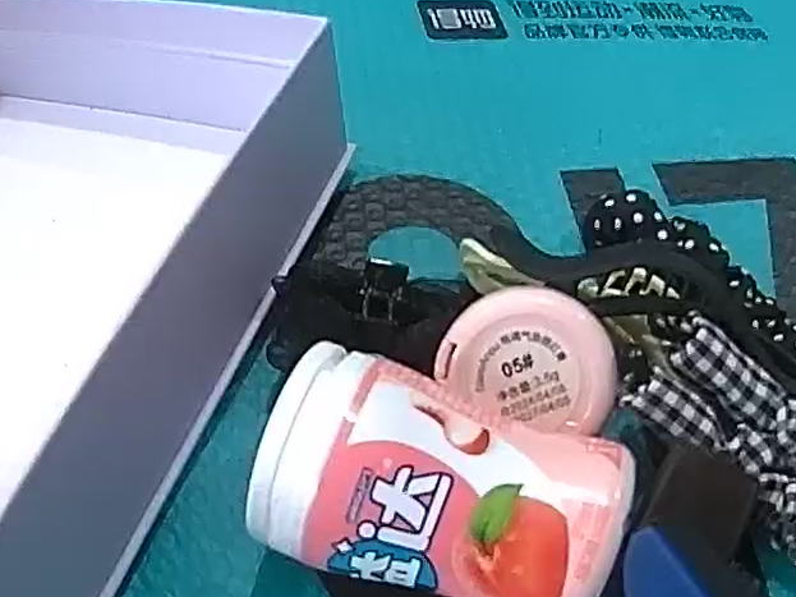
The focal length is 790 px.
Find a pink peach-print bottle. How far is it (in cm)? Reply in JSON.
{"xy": [436, 505], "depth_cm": 16.2}
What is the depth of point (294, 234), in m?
0.258
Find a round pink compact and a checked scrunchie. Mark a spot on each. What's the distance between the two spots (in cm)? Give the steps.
Round pink compact: at (532, 364), depth ≈ 19.9 cm
Checked scrunchie: at (774, 448), depth ≈ 18.0 cm
Offset across the image ≈ 7.0 cm
Depth offset = 19.9 - 18.0 = 1.9 cm
Total distance = √(offset across the image² + depth offset²) = √(7.0² + 1.9²) = 7.3 cm
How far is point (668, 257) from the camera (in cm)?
20.3
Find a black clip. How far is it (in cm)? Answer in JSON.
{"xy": [378, 281], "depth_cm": 23.1}
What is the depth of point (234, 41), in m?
0.267
